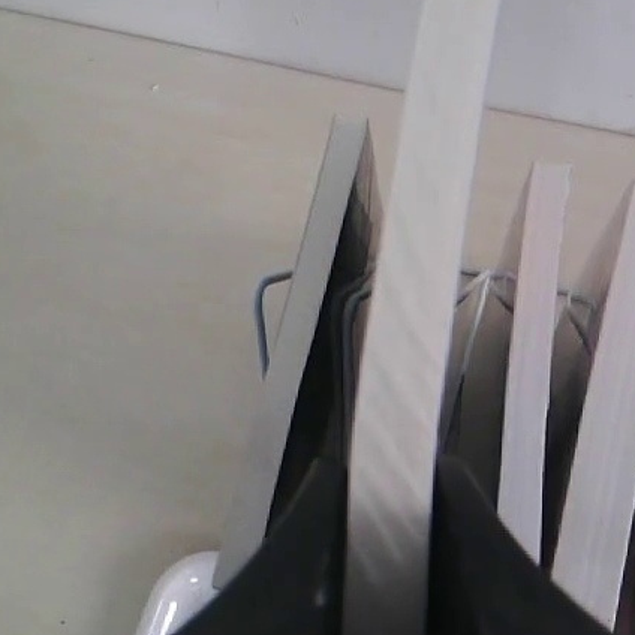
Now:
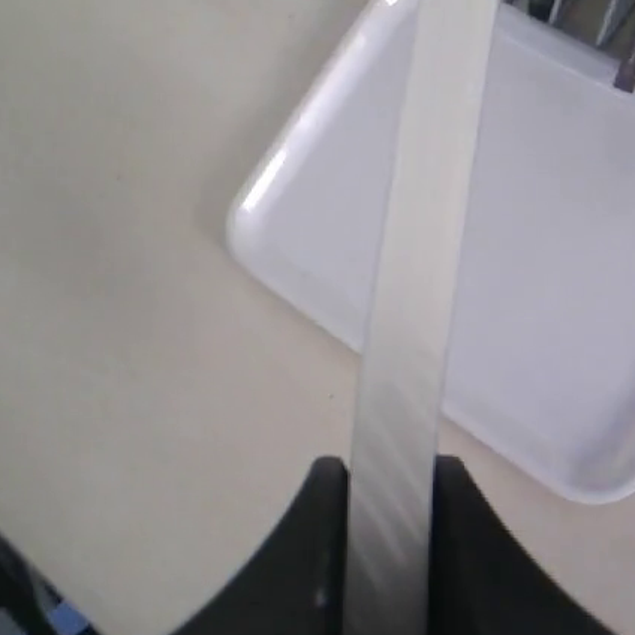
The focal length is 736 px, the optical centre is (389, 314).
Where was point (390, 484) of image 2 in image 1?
moved
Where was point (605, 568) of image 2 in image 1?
out of view
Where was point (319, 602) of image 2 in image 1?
on the gripper
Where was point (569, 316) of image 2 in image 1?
out of view
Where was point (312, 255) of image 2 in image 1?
out of view
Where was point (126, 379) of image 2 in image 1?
out of view
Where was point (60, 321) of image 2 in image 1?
out of view
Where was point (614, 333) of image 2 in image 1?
out of view
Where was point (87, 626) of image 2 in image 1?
out of view
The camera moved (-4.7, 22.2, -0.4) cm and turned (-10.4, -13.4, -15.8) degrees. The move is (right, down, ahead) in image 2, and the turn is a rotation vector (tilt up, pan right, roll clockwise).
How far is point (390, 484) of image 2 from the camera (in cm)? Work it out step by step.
Same point in image 1: it moved, so can't triangulate
Estimated depth ≈ 9.2 cm
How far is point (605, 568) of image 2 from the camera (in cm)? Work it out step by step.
Same point in image 1: out of view, so can't triangulate
Estimated depth ≈ 34.8 cm
